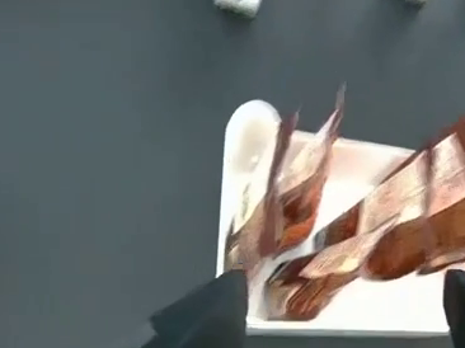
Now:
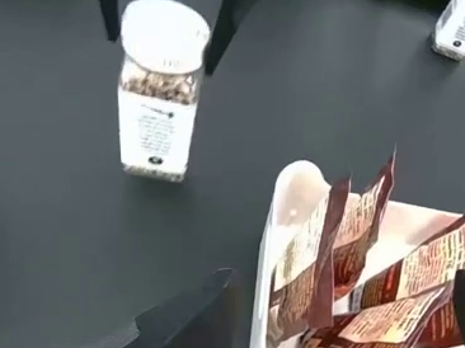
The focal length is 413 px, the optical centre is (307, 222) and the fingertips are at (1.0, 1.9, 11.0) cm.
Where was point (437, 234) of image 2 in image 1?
[395, 170]
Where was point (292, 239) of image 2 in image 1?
[249, 181]
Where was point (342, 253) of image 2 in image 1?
[297, 192]
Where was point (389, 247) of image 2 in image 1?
[349, 187]
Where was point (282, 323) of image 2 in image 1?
[240, 261]
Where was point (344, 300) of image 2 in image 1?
[308, 242]
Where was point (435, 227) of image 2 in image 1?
[394, 164]
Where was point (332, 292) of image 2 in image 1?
[279, 223]
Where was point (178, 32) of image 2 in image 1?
out of view
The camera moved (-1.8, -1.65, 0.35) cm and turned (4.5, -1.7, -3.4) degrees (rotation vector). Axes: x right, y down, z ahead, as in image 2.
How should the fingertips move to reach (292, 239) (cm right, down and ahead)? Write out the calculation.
Match in image 1: (249, 181)
Lens distortion: small
With the camera's turn undone = (249, 181) rotated by (-4.5, 1.7, 3.4) degrees = (263, 211)
Disparity in x = 263 - 292 = -29 px
Pixels from centre = 263 - 307 = -44 px
Depth = (focal length * move right - pixels from centre * move ahead) / disparity = (413 * (-1.8) - (-44) * 0.35) / (-29) = (-743.4 - (-15.4)) / (-29) = -728 / (-29) = 25.1 cm
Right of the camera = (x - centre x) * depth / focal length = (292 - 307) * 25.1 / 413 = -0.9 cm
Down from the camera = (y - centre y) * depth / focal length = (239 - 222) * 25.1 / 413 = 1.0 cm
Offset = (right, down, depth) - fingertips = (-0.9, 1.0, 25.1) - (1.0, 1.9, 11.0) = (-1.9, -0.9, 14.1) cm
Would the fingertips close on that exact spot? no
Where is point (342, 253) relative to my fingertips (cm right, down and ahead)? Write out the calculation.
Match in image 1: (297, 192)
Lens distortion: small
With the camera's turn undone = (297, 192) rotated by (-4.5, 1.7, 3.4) degrees = (310, 224)
Disparity in x = 310 - 342 = -32 px
Pixels from centre = 310 - 307 = 3 px
Depth = (focal length * move right - pixels from centre * move ahead) / disparity = (413 * (-1.8) - 3 * 0.35) / (-32) = (-743.4 - 1.05) / (-32) = -744.45 / (-32) = 23.3 cm
Right of the camera = (x - centre x) * depth / focal length = (342 - 307) * 23.3 / 413 = 2.0 cm
Down from the camera = (y - centre y) * depth / focal length = (253 - 222) * 23.3 / 413 = 1.7 cm
Offset = (right, down, depth) - fingertips = (2.0, 1.7, 23.3) - (1.0, 1.9, 11.0) = (1.0, -0.2, 12.3) cm
Would the fingertips close on that exact spot? no
